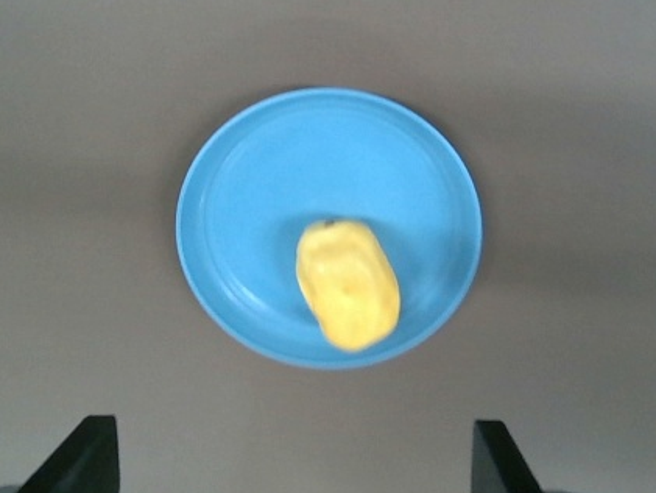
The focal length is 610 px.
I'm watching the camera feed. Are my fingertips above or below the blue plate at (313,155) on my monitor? below
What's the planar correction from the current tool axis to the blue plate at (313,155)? left: 4mm, up: 70mm
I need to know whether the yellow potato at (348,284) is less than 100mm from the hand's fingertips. no
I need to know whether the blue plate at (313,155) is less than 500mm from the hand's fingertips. yes
